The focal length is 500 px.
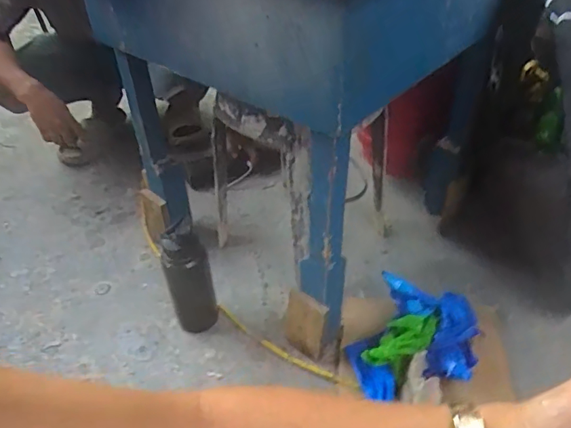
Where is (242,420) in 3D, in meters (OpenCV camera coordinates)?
(-0.029, 0.140, 0.335)

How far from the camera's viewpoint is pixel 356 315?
1.025 m

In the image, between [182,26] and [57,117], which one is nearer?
[182,26]

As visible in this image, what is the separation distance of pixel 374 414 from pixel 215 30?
0.529m

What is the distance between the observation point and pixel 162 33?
2.472ft

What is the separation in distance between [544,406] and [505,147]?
1210mm

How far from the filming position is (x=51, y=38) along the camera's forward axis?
147.1cm

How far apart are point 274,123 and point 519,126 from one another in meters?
0.945

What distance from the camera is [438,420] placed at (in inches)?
14.05

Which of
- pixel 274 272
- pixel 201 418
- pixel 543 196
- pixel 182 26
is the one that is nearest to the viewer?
pixel 201 418

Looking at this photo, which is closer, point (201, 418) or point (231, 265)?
point (201, 418)

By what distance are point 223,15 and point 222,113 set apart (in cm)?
31.2

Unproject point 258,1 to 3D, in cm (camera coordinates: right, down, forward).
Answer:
(-3.2, -25.1, 58.6)

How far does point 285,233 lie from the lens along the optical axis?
1.223 meters

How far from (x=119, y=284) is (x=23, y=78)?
52.7 centimetres

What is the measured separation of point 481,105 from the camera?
42.81 inches

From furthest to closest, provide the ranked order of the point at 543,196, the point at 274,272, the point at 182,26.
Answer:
the point at 543,196
the point at 274,272
the point at 182,26

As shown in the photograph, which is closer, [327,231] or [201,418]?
[201,418]

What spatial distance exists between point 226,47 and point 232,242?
640mm

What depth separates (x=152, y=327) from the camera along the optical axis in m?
1.055

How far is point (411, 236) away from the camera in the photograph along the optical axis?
118.7 centimetres

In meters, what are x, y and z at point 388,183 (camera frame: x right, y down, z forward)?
(0.258, -0.075, 1.239)

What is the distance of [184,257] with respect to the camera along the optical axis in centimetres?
90.3
